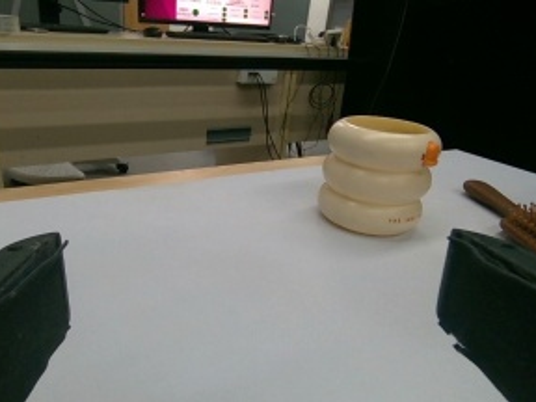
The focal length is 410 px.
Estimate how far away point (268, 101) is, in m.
1.703
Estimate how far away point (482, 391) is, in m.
0.224
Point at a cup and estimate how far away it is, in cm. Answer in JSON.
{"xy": [376, 175], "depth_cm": 36.2}
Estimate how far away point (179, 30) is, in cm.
176.1
